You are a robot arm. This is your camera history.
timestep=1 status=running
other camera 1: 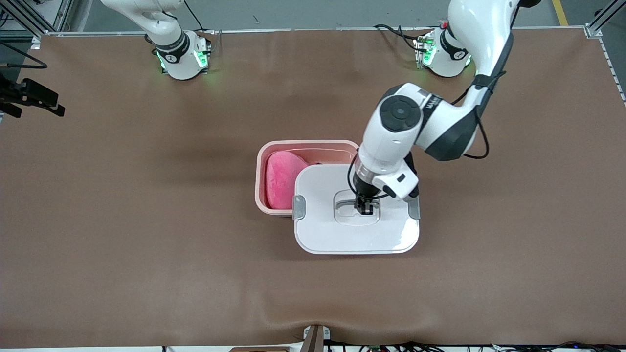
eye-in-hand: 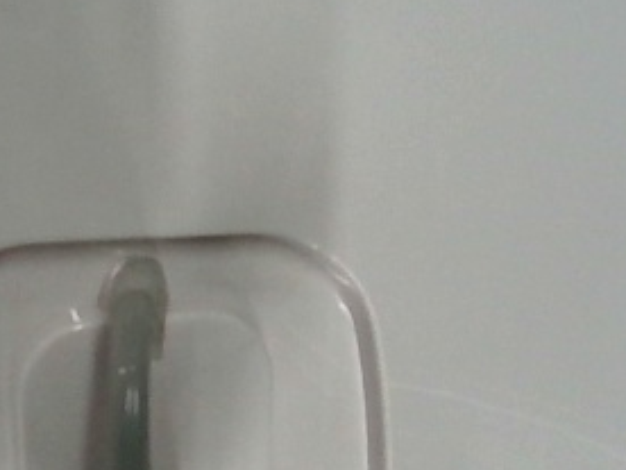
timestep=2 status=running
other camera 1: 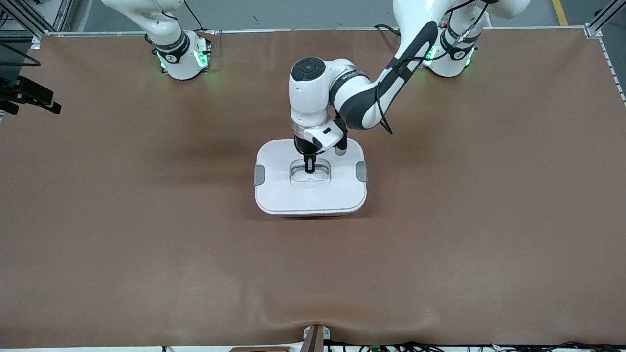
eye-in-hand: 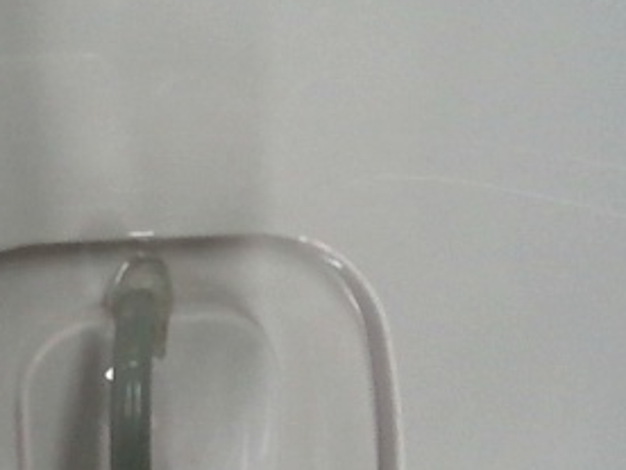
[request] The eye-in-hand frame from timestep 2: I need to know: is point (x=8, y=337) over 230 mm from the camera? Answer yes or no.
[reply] no
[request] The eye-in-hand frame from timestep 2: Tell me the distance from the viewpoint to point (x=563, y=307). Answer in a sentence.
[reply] In camera coordinates, point (x=563, y=307) has a depth of 189 mm.
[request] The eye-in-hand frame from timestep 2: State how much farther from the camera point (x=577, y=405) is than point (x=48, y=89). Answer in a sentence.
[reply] Relative to point (x=48, y=89), point (x=577, y=405) is further back by 47 mm.
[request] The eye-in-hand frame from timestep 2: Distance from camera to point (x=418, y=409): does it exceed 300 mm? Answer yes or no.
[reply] no
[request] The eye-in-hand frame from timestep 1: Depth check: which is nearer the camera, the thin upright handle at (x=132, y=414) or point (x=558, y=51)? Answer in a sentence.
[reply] From the camera's viewpoint, the closer of the thin upright handle at (x=132, y=414) and point (x=558, y=51) is the thin upright handle at (x=132, y=414).
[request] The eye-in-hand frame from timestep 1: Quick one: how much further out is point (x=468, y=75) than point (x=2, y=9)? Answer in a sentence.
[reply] Behind point (x=2, y=9), at a greater camera distance, sits point (x=468, y=75), by 30 mm.
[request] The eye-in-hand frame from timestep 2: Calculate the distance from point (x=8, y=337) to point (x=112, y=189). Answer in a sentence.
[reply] The distance separating point (x=8, y=337) and point (x=112, y=189) is roughly 33 mm.
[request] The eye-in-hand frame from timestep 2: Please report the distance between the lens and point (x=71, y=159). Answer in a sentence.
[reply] The distance from the camera to point (x=71, y=159) is 148 mm.
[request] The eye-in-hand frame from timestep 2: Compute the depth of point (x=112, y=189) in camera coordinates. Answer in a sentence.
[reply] Point (x=112, y=189) appears at a camera distance of 152 mm.
